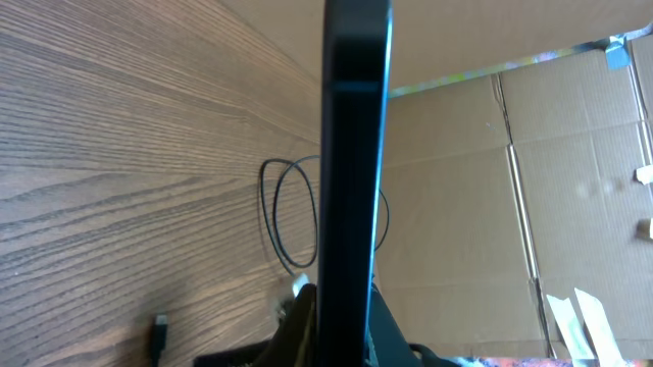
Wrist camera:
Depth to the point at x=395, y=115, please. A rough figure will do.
Around 42 inches
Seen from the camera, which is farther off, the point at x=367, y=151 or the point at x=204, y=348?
The point at x=204, y=348
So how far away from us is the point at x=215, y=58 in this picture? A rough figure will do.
Around 17 inches
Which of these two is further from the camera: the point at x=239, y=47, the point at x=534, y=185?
The point at x=534, y=185
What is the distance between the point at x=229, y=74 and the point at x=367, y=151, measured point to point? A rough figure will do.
Around 18 inches
